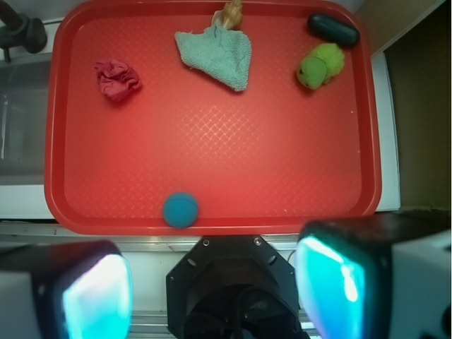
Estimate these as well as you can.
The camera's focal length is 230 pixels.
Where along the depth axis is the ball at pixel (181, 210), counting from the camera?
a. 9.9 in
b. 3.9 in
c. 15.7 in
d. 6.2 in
a
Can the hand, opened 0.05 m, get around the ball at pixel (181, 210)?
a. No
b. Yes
b
